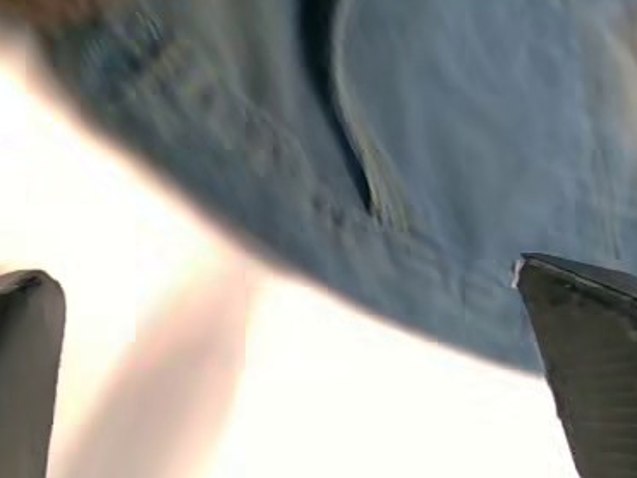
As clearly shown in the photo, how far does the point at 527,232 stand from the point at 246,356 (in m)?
0.108

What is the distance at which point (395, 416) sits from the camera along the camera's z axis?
0.489 ft

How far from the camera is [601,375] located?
3.26 inches

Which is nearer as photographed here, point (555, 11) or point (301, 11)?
point (301, 11)

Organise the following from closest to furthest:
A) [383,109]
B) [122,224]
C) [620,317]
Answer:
1. [620,317]
2. [122,224]
3. [383,109]

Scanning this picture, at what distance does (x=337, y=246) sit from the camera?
5.70 inches

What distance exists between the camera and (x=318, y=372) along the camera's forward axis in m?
0.137

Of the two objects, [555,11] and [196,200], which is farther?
[555,11]

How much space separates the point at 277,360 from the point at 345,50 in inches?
2.86

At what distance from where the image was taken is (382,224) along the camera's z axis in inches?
6.08

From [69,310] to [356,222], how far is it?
0.067 metres

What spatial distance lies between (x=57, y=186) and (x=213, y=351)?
0.041 meters

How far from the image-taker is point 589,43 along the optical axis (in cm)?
26.9

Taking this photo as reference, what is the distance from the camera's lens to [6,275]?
0.091 metres

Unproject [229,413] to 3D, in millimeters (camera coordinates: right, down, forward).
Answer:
(-16, 32, 121)

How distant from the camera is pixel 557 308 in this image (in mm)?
94

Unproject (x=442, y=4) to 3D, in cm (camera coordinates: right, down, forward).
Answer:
(3.5, -6.6, 19.3)

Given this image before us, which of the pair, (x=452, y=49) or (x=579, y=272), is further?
(x=452, y=49)

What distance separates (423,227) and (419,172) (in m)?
0.014

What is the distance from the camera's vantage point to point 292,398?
0.431ft

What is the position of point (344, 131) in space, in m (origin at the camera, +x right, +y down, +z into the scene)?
(0.005, -0.024, 0.151)

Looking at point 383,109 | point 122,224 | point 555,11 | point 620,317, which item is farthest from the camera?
point 555,11

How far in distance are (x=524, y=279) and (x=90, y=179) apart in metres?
0.071
